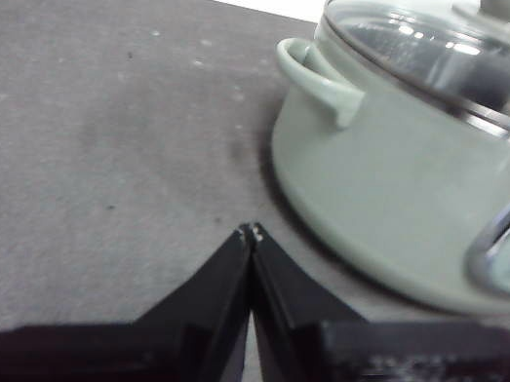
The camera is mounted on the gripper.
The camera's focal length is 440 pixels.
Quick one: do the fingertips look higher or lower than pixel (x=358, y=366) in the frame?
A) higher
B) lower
A
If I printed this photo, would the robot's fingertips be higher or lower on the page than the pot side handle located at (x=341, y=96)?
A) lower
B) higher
A
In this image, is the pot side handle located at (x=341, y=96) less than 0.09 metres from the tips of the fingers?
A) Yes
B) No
B
